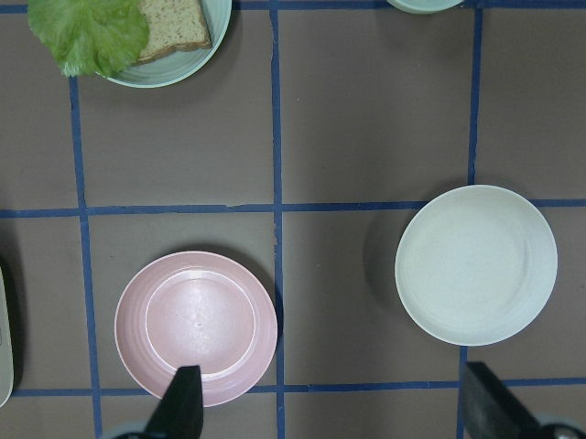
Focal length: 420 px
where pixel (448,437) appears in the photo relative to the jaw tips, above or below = below
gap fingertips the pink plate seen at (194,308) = 416 mm
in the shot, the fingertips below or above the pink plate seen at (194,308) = below
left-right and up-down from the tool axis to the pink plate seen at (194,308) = 145 mm left, 99 mm down
